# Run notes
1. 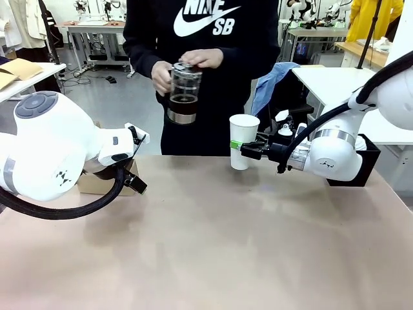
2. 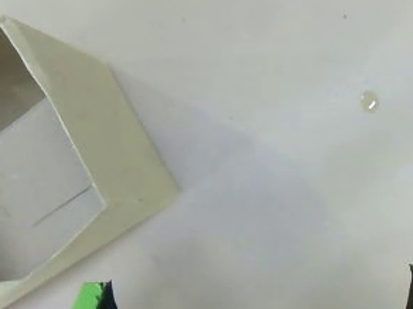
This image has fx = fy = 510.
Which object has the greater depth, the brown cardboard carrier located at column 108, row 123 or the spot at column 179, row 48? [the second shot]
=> The spot at column 179, row 48
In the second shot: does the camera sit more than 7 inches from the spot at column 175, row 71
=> Yes
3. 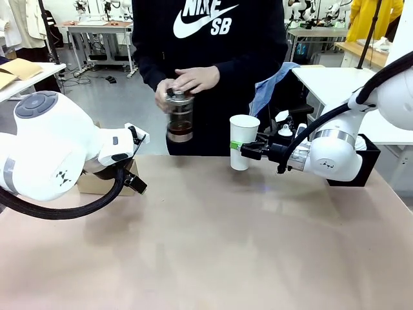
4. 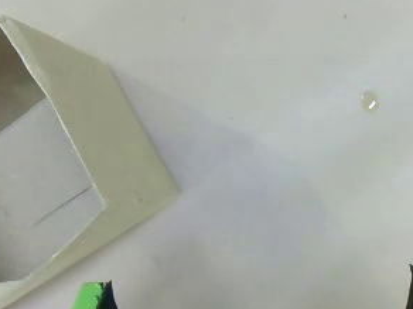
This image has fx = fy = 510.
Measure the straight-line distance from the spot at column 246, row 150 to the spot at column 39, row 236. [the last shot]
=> About 4.7 inches
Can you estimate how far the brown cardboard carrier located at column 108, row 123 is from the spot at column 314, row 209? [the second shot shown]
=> About 4.0 inches
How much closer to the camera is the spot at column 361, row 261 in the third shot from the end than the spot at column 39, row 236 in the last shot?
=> 1.5 inches
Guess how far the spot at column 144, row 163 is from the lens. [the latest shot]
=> About 8.8 inches
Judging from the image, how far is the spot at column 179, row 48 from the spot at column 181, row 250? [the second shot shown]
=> About 3.9 inches
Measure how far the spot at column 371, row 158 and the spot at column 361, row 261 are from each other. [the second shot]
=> About 1.9 inches
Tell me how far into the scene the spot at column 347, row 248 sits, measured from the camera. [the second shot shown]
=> About 9.0 inches
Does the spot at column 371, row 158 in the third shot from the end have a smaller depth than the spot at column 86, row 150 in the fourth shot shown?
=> No
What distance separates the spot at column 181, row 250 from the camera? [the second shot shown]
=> About 9.6 inches
